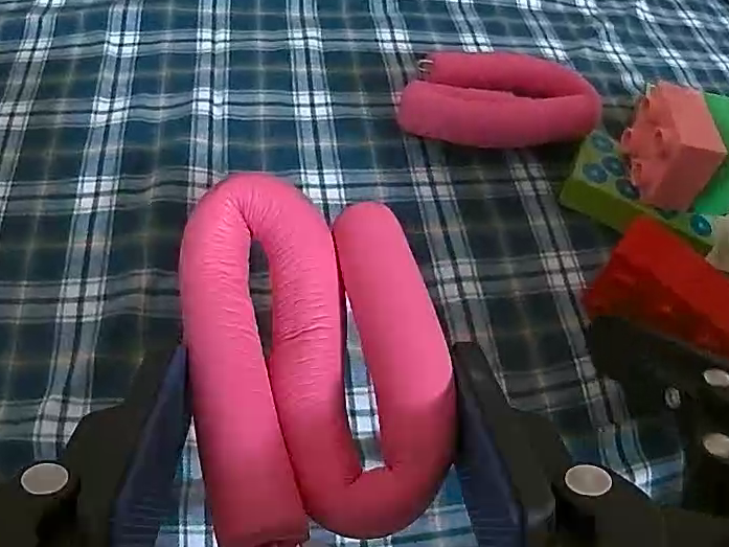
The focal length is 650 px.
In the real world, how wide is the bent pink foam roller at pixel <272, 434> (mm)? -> 45 millimetres
